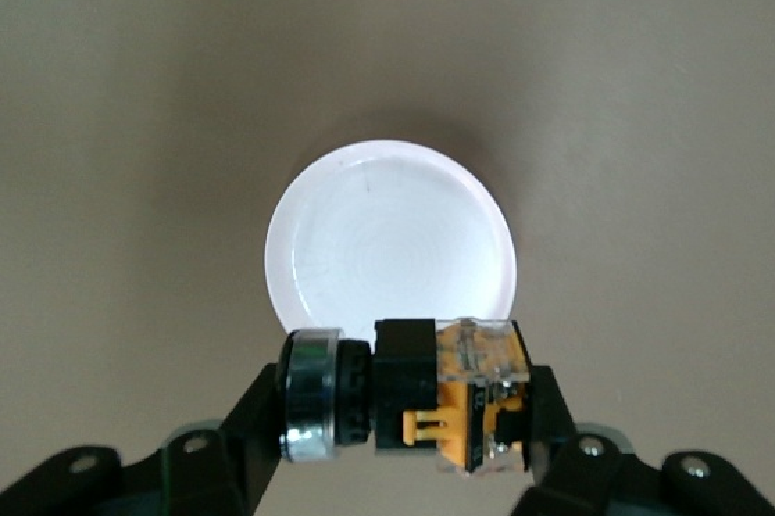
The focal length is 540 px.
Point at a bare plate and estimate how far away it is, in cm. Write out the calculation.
Pixel: (390, 250)
Edges: (265, 259), (503, 217)
Size in pixels = sqrt((503 - 265)**2 + (259 - 217)**2) = 242 px
Physical size ~ 17.8 cm
Depth = focal length * physical size / size in pixels = 540 * 17.8 / 242 = 39.7 cm
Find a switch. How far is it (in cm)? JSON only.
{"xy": [418, 405], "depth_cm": 13.4}
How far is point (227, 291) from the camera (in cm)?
42.2
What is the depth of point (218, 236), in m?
0.417
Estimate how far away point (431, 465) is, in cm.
41.9
